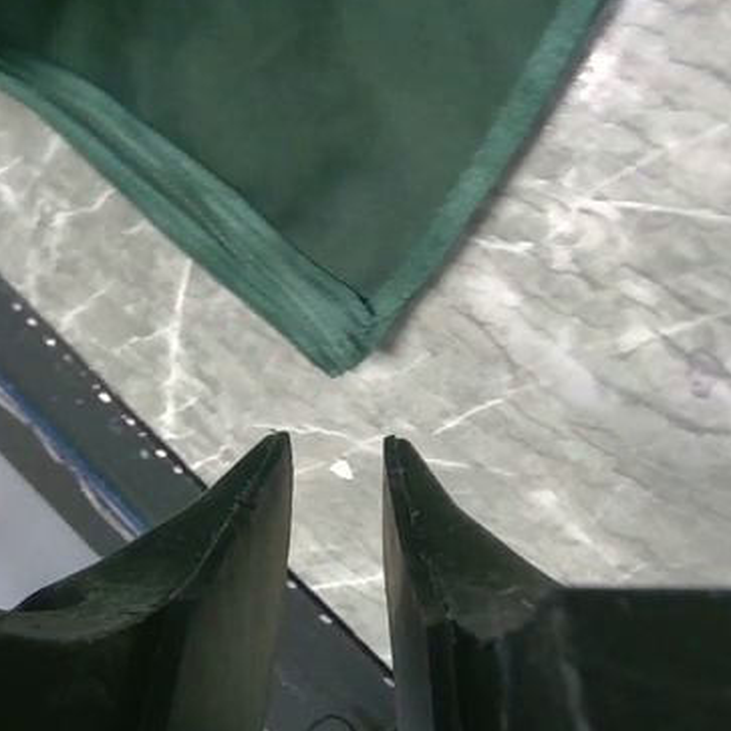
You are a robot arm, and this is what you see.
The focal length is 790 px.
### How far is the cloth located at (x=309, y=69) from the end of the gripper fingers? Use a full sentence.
The distance separating the cloth located at (x=309, y=69) from the fingertips is 12.6 cm.

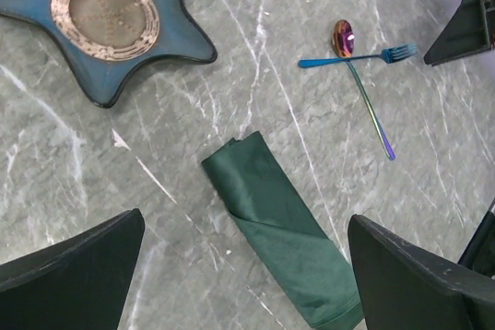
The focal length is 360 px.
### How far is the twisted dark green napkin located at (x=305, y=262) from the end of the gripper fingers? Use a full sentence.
The distance separating the twisted dark green napkin located at (x=305, y=262) from the fingertips is 26.4 cm.

